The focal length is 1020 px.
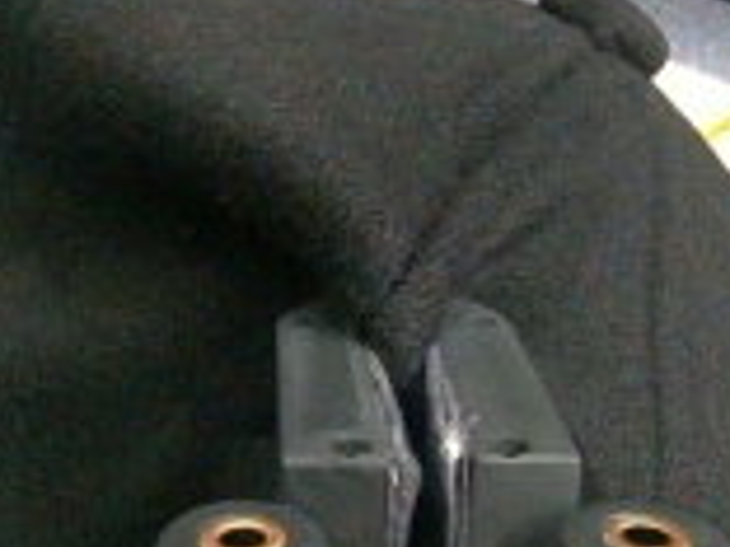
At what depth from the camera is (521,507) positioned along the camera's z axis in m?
0.081

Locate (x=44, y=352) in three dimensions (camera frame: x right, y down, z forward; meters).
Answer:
(-0.043, 0.011, 0.133)

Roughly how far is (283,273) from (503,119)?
3.9cm

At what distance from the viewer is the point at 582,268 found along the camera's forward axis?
0.131 metres

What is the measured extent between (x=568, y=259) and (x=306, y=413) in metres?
0.055

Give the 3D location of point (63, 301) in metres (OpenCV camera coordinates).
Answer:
(-0.041, 0.004, 0.136)

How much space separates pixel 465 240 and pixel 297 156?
0.024 m

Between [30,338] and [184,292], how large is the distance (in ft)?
0.075

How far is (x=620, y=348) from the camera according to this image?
4.87 inches

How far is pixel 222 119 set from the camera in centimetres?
11.9

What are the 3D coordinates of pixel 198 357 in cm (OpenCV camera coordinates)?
(-2.1, 1.1, 12.9)

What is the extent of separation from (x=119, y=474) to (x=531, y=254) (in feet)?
0.195

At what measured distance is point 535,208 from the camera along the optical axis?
5.32 inches

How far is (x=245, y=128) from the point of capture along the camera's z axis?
0.387ft

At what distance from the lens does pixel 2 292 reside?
140mm

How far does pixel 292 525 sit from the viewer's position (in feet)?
0.244

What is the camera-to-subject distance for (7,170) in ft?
0.480
